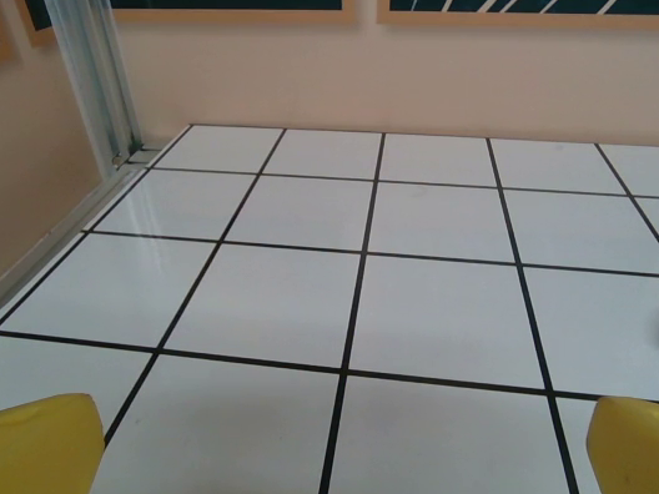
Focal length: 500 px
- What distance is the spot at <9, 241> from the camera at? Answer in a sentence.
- The spot at <9, 241> sits about 38.6 centimetres away.
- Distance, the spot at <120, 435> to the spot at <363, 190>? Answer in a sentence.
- My estimate is 25.0 centimetres.
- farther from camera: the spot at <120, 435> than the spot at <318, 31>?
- No.
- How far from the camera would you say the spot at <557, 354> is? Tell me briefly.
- Depth: 25.3 centimetres.
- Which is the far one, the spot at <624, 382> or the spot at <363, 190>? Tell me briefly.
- The spot at <363, 190>, by depth.
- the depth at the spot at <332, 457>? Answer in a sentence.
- Its depth is about 21.2 centimetres.
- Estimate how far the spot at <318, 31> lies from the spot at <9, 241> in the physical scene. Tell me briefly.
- About 31.3 centimetres.
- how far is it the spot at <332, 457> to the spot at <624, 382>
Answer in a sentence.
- My estimate is 14.8 centimetres.
